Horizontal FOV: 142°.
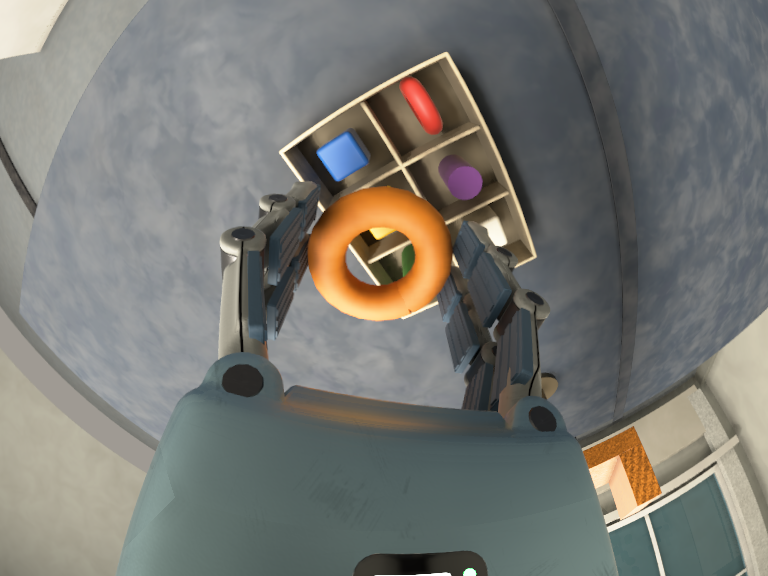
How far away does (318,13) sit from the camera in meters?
0.14

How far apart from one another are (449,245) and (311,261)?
0.07 metres

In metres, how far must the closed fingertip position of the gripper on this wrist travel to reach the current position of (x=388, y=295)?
0.03

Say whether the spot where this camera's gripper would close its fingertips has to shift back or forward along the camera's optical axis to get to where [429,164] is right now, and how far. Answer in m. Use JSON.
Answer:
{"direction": "forward", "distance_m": 0.060}

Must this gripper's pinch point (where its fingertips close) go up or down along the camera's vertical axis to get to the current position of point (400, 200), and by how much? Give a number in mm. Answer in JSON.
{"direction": "up", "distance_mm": 25}

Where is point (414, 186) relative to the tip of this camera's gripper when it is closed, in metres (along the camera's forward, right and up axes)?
(0.045, 0.020, 0.051)

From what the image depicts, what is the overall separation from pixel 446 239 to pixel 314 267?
0.216 feet

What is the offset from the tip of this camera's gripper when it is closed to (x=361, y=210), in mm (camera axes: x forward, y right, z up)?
(-14, -9, 20)

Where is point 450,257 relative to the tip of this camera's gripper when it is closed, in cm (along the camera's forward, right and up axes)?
(0.5, 3.4, 0.1)

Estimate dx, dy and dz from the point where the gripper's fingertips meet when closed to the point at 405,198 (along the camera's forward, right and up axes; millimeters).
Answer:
(-12, 10, 26)

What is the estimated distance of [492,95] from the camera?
178 mm

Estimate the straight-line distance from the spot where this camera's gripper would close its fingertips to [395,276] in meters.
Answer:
0.12

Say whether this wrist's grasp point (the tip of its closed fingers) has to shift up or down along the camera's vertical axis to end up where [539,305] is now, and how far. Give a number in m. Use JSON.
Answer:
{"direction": "down", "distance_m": 0.021}

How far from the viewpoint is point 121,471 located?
2862 millimetres

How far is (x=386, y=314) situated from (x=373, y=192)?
0.07 meters

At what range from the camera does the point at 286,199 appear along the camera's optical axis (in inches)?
4.56

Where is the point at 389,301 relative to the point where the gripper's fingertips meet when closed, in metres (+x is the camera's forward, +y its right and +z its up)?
(0.016, 0.004, -0.022)

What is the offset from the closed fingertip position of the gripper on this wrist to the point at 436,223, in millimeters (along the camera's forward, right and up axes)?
(-7, 25, 16)

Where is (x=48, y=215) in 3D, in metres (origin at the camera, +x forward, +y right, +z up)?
(0.210, -0.413, 0.089)

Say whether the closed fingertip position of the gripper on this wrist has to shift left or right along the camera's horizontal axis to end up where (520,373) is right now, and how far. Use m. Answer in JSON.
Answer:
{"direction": "right", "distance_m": 0.036}
